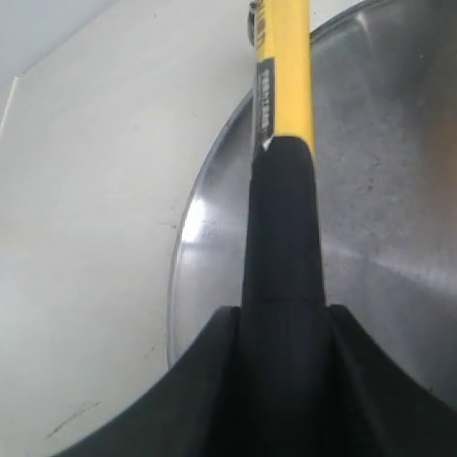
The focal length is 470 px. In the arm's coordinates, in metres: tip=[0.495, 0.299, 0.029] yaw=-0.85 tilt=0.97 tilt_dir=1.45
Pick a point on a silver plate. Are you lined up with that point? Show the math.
Silver plate: pixel (447, 100)
Where the gripper would land if it went straight down: (392, 348)
Gap right in the image ≈ 0.026 m
Gap up in the image ≈ 0.085 m
Image right, in the arm's axes = (cos(yaw), sin(yaw)) = (cos(-0.85), sin(-0.85)) = (0.660, -0.751)
Image up, in the arm's axes = (-sin(yaw), cos(yaw)) = (0.751, 0.660)
Move = gap right × image right + gap up × image up = 0.026 × (0.660, -0.751) + 0.085 × (0.751, 0.660) = (0.081, 0.037) m
Goal = tip + move = (0.495, 0.299) + (0.081, 0.037) = (0.576, 0.336) m
Distance to move = √(0.081² + 0.037²) = 0.089 m
Lined up (within 0.02 m)? 0.089 ≥ 0.02, so no
